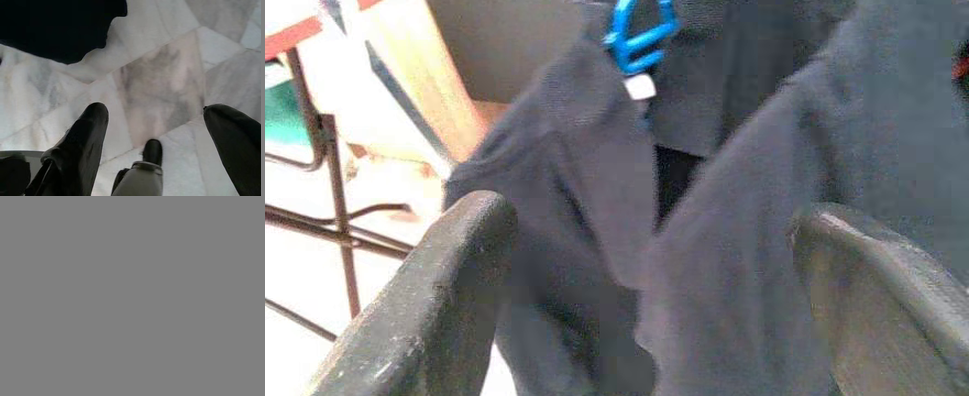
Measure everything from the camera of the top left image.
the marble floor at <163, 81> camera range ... 63.2cm
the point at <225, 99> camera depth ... 59.9cm
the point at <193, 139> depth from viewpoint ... 59.6cm
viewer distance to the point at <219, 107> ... 8.9cm
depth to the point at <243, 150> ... 6.8cm
